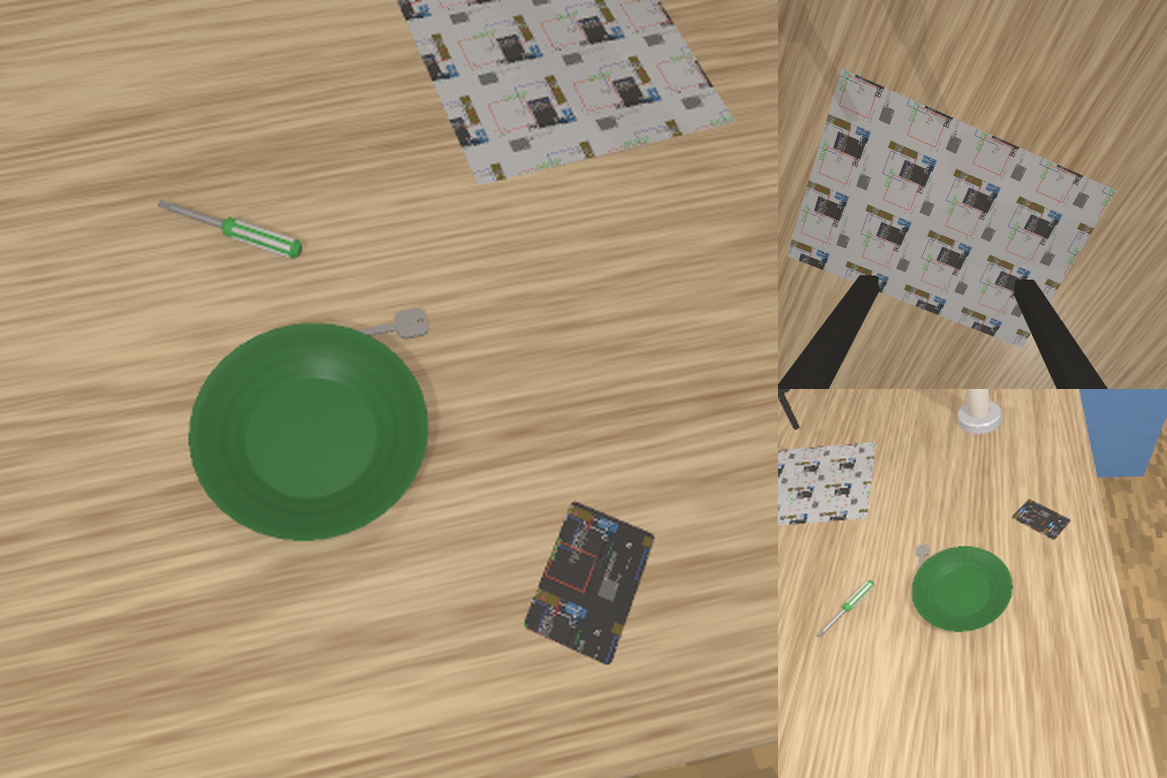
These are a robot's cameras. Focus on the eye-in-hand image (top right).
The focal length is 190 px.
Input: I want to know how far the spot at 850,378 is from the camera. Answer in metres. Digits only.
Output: 0.228
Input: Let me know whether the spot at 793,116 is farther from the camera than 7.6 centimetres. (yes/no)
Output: yes
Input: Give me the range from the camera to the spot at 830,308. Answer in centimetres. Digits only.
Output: 20.9
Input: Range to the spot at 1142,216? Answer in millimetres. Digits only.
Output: 228
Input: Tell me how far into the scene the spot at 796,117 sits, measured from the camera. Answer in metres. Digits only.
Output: 0.169
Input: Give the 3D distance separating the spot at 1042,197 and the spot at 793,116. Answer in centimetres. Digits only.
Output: 26.5
